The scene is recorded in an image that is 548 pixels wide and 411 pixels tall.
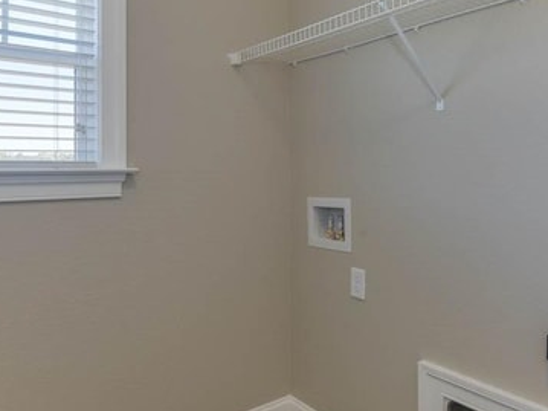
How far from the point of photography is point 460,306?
1663mm

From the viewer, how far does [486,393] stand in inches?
62.5

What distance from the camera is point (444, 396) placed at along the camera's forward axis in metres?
1.72

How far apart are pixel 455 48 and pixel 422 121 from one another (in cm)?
28

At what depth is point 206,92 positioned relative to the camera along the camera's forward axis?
79.8 inches

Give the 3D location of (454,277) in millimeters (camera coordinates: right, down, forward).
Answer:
(627, 244, 1673)

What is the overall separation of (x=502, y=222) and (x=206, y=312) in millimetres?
1266

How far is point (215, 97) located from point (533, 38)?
1.24 meters

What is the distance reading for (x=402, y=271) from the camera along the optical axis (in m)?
1.84

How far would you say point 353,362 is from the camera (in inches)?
82.1

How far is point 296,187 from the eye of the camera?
2.32m

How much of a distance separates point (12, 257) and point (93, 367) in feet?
1.75

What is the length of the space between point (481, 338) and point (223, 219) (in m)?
1.12

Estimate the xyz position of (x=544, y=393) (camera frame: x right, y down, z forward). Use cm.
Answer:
(80, 55, 147)

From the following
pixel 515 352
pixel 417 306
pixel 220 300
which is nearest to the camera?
pixel 515 352

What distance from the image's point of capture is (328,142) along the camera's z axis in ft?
6.95

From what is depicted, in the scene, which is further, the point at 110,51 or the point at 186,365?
the point at 186,365

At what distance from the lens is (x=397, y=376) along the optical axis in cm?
190

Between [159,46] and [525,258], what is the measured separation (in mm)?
1555

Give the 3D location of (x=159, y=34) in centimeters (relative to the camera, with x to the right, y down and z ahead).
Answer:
(-48, -72, 188)

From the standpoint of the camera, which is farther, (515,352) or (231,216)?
(231,216)

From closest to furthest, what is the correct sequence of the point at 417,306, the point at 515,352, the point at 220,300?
the point at 515,352 → the point at 417,306 → the point at 220,300
